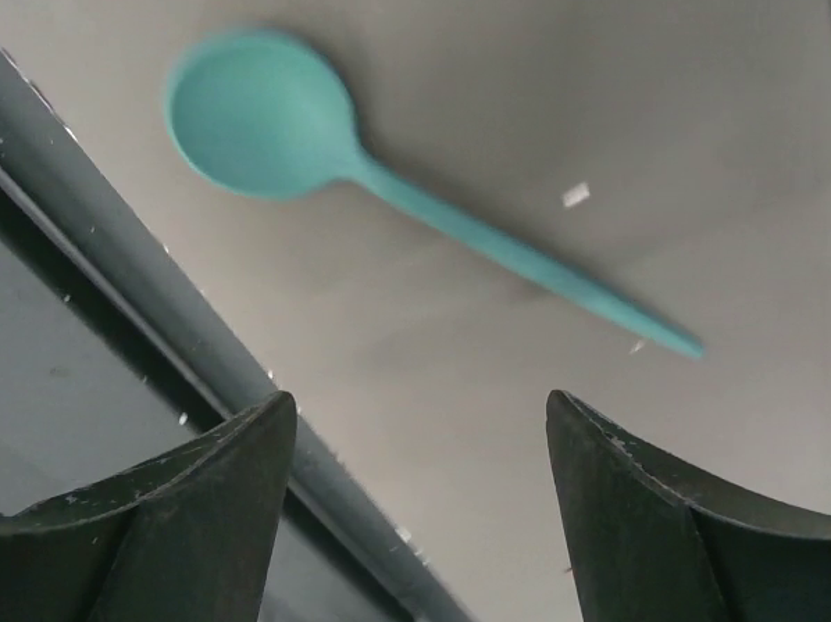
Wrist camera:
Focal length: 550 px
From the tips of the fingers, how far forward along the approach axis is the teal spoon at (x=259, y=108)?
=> About 0.049 metres.
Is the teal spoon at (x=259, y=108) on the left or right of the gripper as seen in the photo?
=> Left, I think.
